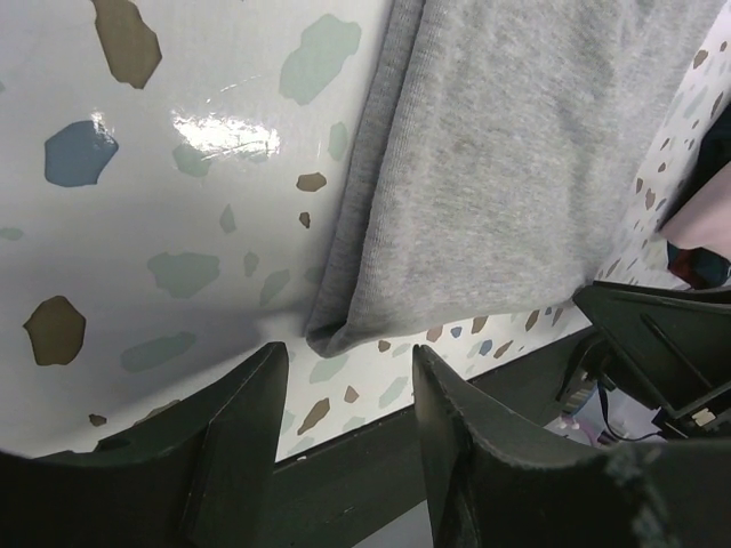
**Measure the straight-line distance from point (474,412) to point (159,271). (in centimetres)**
The 3D distance between point (474,412) and point (159,271) comes to 8.8 cm.

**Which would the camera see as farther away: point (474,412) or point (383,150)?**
In terms of distance to the camera, between point (474,412) and point (383,150) the larger belongs to point (383,150).

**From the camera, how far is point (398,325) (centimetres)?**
Along the camera's viewing axis, point (398,325) is 17.4 cm out.

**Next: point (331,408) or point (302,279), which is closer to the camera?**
For point (331,408) versus point (302,279), closer to the camera is point (302,279).

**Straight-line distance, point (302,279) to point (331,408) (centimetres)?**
The real-world distance between point (302,279) and point (331,408) is approximately 7.8 cm.

